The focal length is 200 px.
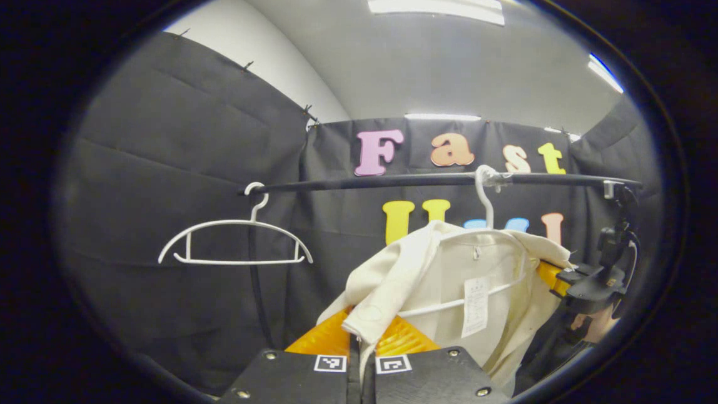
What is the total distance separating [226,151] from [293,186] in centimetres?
62.6

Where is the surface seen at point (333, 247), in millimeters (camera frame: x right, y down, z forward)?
(-124, 245, 924)

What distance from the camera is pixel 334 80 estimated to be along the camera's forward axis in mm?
1924

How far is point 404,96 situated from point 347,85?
27.06 inches

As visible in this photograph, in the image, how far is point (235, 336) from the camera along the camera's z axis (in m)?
0.58

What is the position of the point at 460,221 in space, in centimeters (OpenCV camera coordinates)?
(47.2, 9.8, 84.1)

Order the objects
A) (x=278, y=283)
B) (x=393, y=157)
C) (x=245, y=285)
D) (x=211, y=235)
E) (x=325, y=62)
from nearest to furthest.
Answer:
1. (x=211, y=235)
2. (x=245, y=285)
3. (x=278, y=283)
4. (x=393, y=157)
5. (x=325, y=62)

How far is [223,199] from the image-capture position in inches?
27.13

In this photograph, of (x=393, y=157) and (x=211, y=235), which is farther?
(x=393, y=157)

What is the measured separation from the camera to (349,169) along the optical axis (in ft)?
3.58

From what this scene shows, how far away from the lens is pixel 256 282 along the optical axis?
399 mm

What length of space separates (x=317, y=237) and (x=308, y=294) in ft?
1.07

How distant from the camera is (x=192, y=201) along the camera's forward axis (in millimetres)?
546

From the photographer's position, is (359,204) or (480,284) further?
(359,204)

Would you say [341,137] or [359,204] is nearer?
[359,204]

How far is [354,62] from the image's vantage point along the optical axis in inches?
64.73

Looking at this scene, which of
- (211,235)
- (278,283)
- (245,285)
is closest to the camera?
(211,235)

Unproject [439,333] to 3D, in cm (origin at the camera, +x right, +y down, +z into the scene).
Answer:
(7.8, 14.4, 14.3)

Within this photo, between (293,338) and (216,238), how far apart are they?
0.71 meters

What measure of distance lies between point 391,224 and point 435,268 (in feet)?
2.46

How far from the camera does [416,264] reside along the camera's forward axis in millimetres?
136

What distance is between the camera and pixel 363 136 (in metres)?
1.15

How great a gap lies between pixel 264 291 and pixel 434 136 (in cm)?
130.0
